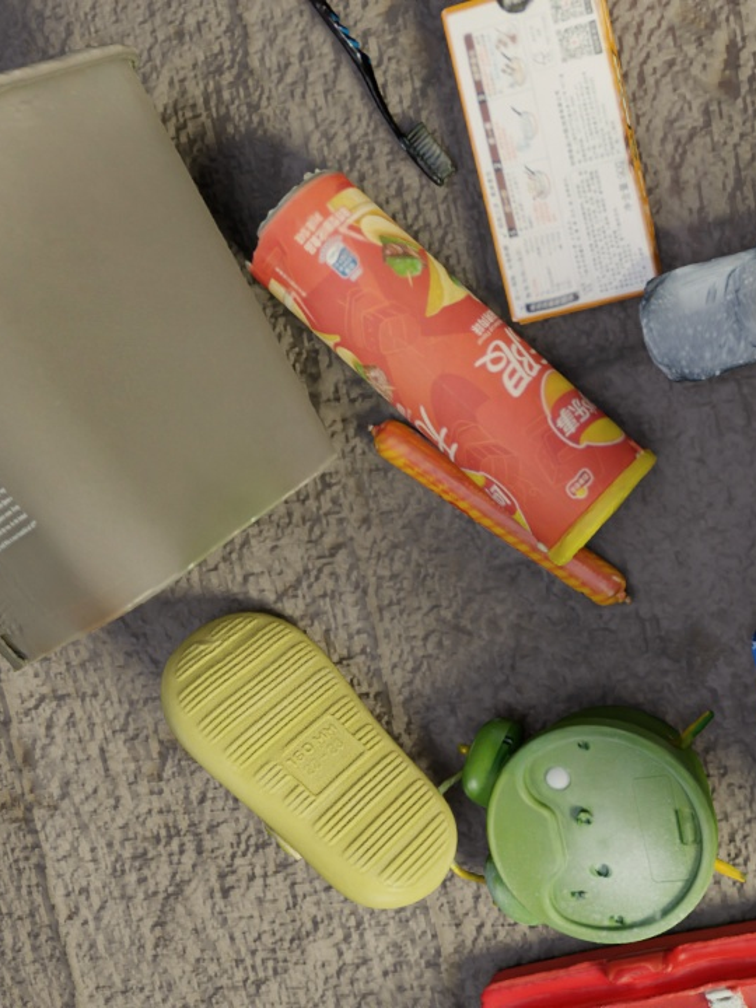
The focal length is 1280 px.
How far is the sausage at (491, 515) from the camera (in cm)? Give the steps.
Opposite edges: (371, 426), (629, 601)
True span across the line of sight ≈ 16.1 cm
Span in the image = √((629 − 371)² + (601 − 426)²) = 312 px
Depth = focal length × true span / span in the image = 1280 × 16.1 / 312 = 66.1 cm
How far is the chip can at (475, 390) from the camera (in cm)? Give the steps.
Opposite edges: (279, 201), (610, 516)
True span across the line of sight ≈ 22.4 cm
Span in the image = √((610 − 279)² + (516 − 201)²) = 457 px
Depth = focal length × true span / span in the image = 1280 × 22.4 / 457 = 62.7 cm
